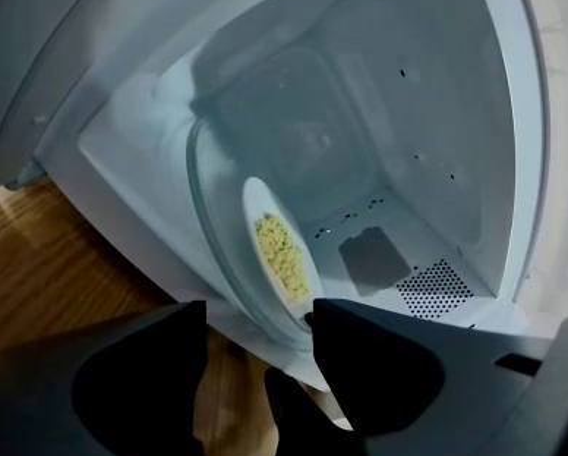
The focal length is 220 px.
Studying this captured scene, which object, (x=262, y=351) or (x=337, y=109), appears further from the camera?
(x=337, y=109)

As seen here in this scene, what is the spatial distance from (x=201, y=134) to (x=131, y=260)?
0.113 m

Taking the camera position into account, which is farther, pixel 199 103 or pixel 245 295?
pixel 199 103

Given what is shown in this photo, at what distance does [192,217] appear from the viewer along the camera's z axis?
115 millimetres

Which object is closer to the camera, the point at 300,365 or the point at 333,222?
the point at 300,365

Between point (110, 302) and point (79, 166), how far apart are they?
0.074 metres

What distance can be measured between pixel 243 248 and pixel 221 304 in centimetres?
3.7

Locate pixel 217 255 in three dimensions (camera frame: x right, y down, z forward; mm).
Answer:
(-36, 16, 119)

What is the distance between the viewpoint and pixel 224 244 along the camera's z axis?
0.413 ft

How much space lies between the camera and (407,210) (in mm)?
317

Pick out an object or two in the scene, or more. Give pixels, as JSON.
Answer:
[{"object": "glass turntable", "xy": [220, 203]}]

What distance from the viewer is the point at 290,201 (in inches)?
14.82

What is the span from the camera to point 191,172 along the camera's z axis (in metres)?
0.125

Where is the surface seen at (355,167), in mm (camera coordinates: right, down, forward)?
(118, -96, 350)

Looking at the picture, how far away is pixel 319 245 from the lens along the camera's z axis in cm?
36.8

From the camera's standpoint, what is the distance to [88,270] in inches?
3.69

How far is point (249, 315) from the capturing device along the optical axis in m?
0.131

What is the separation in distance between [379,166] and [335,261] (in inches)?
6.65
